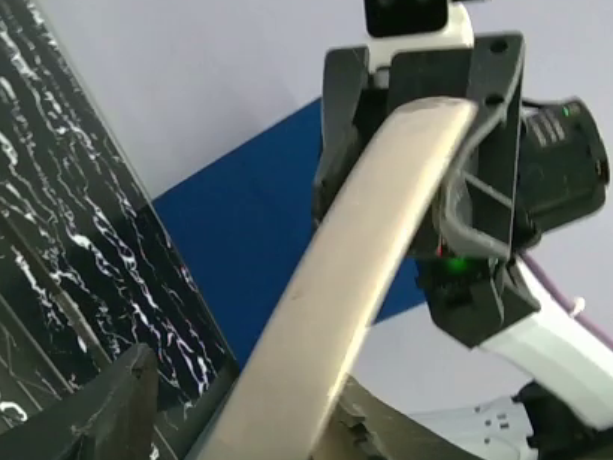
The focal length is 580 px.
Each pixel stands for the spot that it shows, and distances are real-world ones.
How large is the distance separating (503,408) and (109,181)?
521 mm

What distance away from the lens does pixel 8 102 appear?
612 mm

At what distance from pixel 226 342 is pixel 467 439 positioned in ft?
1.19

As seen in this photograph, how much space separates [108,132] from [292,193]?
0.27 metres

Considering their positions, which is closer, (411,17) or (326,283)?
(326,283)

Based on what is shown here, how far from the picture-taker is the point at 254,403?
11.6 cm

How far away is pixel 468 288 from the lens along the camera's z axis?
38.3 cm

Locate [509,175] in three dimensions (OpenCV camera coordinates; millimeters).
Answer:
(88, -23, 269)

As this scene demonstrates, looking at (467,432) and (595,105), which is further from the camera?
(595,105)

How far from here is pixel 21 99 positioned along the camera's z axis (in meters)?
0.64

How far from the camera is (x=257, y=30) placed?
2.631 ft

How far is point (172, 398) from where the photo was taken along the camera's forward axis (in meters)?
0.10

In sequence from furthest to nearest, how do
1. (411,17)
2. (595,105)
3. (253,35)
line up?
1. (253,35)
2. (595,105)
3. (411,17)

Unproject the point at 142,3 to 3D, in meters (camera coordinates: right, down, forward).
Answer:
(-0.230, -0.316, 0.820)

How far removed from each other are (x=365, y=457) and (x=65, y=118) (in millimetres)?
708

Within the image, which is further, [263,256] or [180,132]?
[180,132]

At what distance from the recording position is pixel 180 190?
77.8 centimetres

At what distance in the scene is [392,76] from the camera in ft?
0.96

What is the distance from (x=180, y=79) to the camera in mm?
835

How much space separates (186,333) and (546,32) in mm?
569

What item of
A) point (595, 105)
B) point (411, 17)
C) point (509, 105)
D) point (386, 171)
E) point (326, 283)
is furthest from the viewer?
point (595, 105)

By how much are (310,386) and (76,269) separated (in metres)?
0.53

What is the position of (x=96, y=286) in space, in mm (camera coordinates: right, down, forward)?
(-226, 60, 605)
